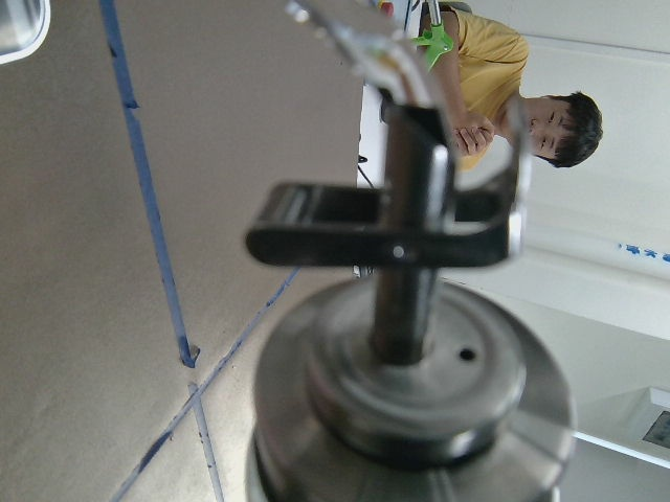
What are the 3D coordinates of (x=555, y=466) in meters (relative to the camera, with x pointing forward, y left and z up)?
(0.120, -0.054, -0.054)

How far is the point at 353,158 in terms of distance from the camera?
2.227ft

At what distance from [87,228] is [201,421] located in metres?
0.255

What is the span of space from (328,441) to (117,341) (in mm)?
239

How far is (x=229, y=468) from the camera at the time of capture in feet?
1.796

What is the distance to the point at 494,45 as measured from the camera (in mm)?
1374

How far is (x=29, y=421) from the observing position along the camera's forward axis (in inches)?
10.50

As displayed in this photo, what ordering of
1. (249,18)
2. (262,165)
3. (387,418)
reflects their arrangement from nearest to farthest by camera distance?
1. (387,418)
2. (249,18)
3. (262,165)

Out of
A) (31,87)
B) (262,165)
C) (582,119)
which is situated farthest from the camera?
(582,119)

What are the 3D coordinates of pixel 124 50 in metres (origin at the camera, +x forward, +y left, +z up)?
(0.263, 0.116, 0.108)

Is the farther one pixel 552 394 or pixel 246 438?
pixel 246 438

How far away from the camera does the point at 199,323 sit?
1.340ft

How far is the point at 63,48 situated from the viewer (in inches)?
9.06

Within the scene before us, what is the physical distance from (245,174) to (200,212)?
65 mm

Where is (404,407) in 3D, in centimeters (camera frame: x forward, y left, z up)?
(12.3, -1.7, -4.0)

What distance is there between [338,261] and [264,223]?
0.072 ft

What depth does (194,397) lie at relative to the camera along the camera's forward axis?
431 millimetres

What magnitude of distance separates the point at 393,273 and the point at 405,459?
0.046 m

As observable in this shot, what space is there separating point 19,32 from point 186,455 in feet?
1.234

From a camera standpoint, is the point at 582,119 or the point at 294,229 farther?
the point at 582,119

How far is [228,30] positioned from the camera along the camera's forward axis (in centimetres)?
34.4

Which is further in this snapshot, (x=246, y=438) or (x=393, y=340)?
(x=246, y=438)

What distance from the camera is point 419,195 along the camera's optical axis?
11.5cm
